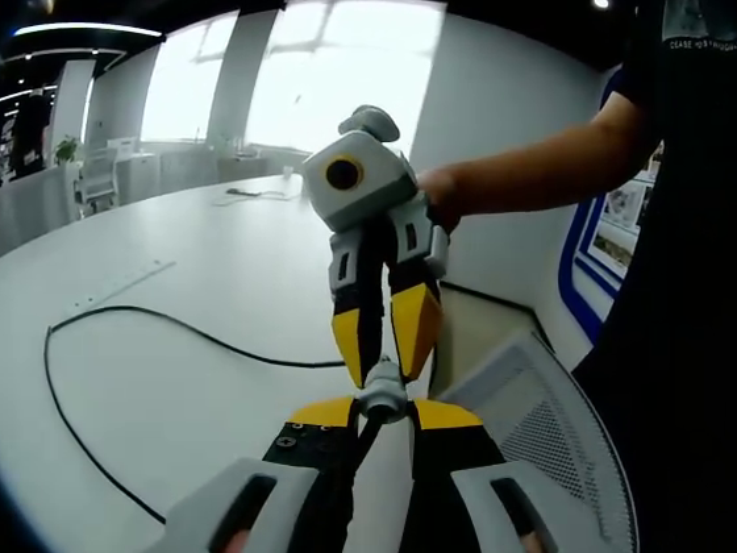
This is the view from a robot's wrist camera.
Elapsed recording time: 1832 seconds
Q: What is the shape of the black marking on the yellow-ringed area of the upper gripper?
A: The black marking is round.
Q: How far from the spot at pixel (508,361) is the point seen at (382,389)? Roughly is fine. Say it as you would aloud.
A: twenty-three centimetres
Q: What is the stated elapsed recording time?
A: 1832 seconds
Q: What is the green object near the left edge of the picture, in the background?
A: A potted plant
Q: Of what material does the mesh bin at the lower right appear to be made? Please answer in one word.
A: Metal
